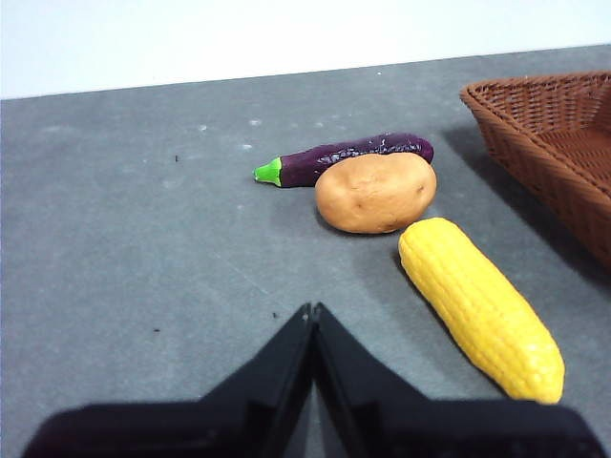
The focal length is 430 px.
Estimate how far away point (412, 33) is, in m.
0.73
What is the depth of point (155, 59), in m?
0.67
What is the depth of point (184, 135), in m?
0.52
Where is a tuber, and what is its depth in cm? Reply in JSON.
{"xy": [377, 194], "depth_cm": 31.1}
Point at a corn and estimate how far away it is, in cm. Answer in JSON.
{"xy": [479, 307], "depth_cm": 23.2}
